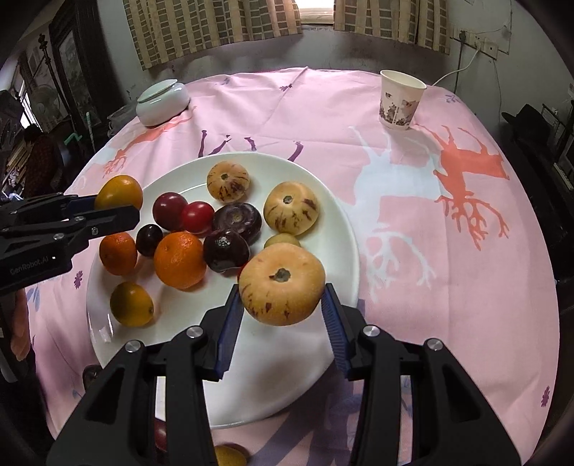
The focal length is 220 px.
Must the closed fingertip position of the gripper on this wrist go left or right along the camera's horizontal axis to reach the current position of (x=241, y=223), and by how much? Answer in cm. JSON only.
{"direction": "left", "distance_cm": 3.6}

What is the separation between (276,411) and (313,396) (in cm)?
3.8

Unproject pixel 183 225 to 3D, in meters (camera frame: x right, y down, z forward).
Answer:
(-0.093, -0.008, 0.189)

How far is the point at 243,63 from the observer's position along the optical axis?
84.1 cm

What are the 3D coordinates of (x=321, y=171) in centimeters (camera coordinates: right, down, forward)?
(4.2, -7.1, 24.0)

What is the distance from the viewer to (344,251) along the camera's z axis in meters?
0.154

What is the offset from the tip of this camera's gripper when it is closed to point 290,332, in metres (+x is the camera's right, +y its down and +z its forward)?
(0.003, 0.033, 0.016)

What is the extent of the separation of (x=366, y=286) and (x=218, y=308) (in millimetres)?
119

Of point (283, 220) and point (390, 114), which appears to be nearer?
point (283, 220)

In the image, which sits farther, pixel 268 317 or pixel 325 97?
pixel 325 97

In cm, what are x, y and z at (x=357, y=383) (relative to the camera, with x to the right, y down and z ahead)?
(5.2, 10.5, 12.3)

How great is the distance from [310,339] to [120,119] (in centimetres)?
120.9

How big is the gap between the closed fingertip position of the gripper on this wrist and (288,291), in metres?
0.032

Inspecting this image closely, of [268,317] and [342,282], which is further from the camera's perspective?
[342,282]

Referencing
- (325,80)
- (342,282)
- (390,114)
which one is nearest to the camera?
(342,282)

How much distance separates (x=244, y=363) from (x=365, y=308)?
9.8cm

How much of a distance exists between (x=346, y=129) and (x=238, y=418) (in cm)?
34.2

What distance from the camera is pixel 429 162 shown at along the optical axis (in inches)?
8.80

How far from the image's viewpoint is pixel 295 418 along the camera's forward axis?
0.115 m

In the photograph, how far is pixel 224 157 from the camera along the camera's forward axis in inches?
8.96

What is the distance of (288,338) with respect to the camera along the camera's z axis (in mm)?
143

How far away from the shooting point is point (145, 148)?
1.139 feet

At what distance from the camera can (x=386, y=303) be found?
0.501ft

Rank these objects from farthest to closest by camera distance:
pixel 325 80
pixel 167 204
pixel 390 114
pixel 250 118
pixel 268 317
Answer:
pixel 325 80
pixel 250 118
pixel 390 114
pixel 167 204
pixel 268 317

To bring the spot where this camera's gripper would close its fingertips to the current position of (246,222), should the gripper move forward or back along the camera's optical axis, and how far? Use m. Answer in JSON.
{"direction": "forward", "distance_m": 0.051}

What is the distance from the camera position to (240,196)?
208 millimetres

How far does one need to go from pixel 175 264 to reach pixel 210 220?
55 millimetres
